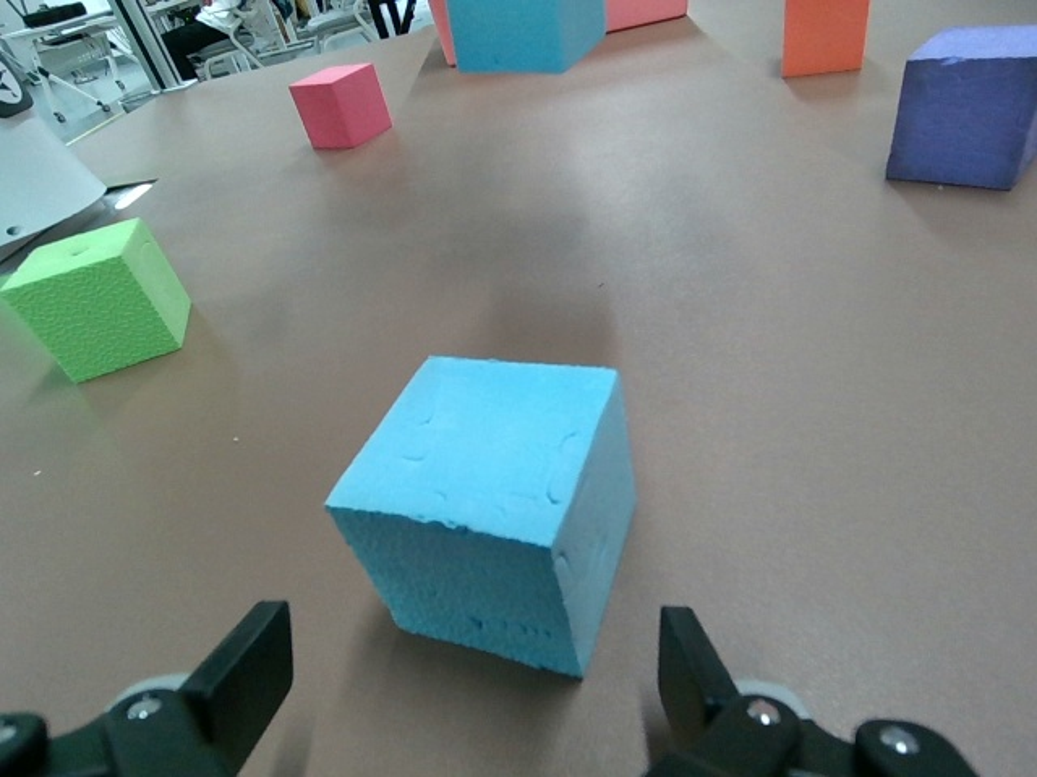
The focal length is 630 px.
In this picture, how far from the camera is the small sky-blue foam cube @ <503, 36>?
296mm
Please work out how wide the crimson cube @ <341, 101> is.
80mm
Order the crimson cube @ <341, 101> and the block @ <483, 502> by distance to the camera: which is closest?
The block
